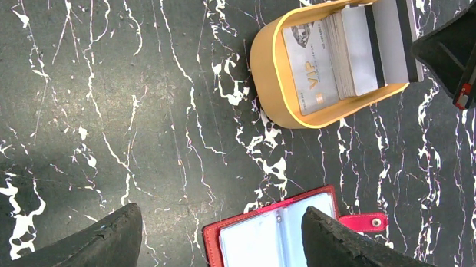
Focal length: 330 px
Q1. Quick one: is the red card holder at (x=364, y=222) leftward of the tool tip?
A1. no

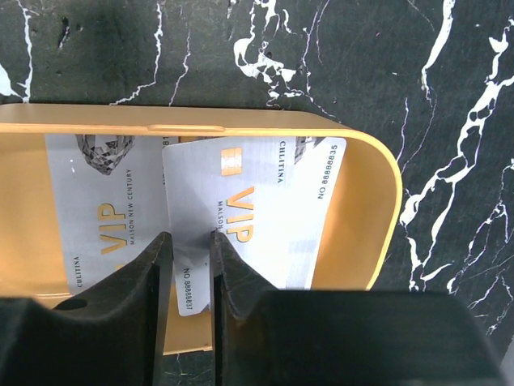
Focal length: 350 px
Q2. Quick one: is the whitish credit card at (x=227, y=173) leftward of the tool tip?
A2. no

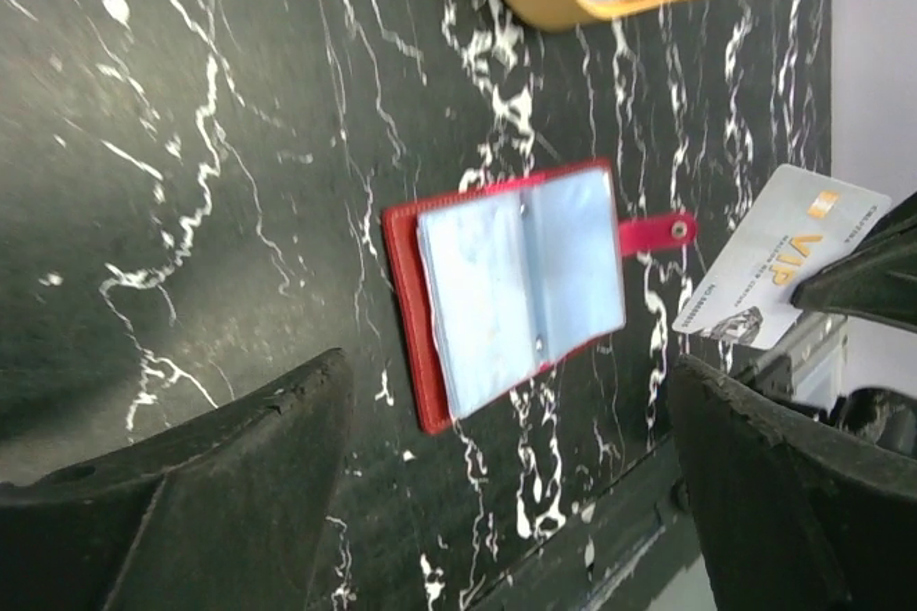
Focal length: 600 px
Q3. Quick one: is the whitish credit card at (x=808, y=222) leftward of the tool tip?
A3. no

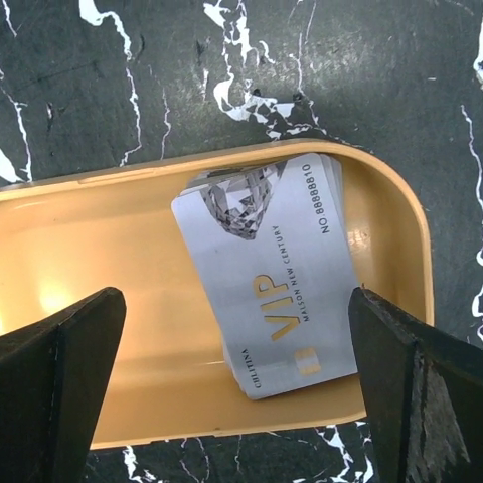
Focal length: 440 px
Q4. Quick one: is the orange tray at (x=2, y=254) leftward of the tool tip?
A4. yes

